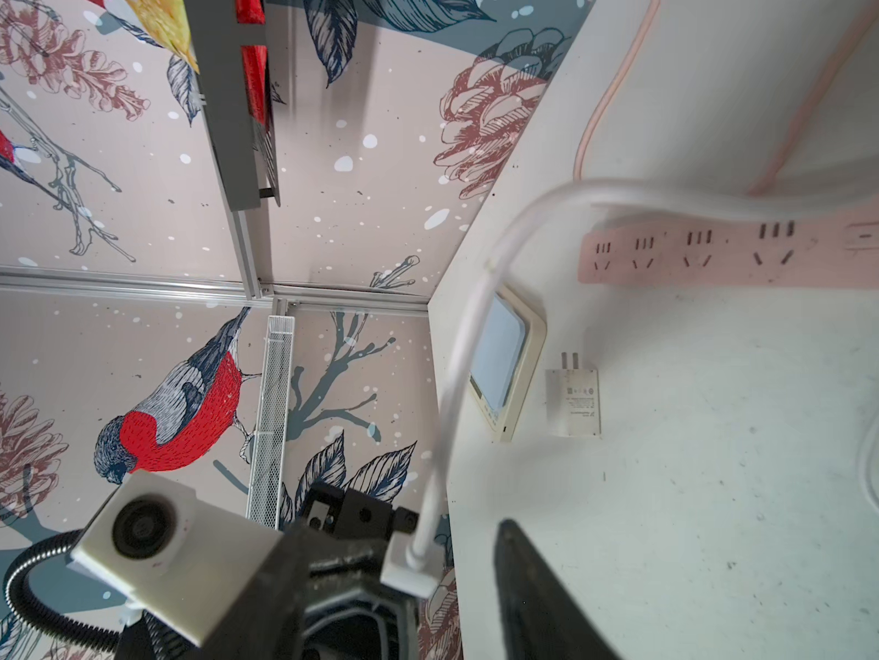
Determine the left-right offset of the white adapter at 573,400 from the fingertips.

right 16.3 centimeters

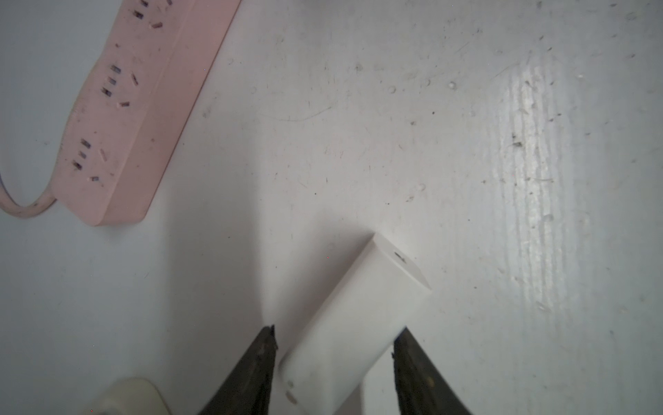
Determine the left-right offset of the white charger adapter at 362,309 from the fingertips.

right 1.2 centimeters

